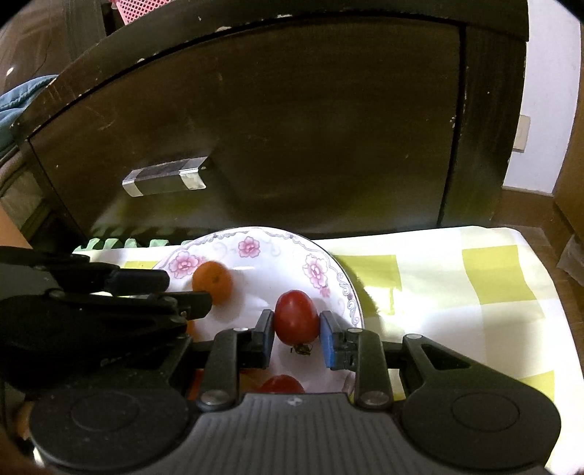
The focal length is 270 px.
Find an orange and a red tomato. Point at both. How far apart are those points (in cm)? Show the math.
Orange: at (211, 277), depth: about 20.1 cm
Red tomato: at (296, 322), depth: about 13.8 cm
Offset in the image plane: about 6.7 cm
Depth offset = 20.1 - 13.8 = 6.3 cm
Total distance = sqrt(offset in the image plane^2 + depth offset^2) = sqrt(6.7^2 + 6.3^2) = 9.2 cm
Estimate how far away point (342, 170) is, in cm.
18.9
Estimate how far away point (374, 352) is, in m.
0.081
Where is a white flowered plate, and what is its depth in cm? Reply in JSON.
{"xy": [268, 262], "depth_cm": 21.7}
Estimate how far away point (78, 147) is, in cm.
20.5
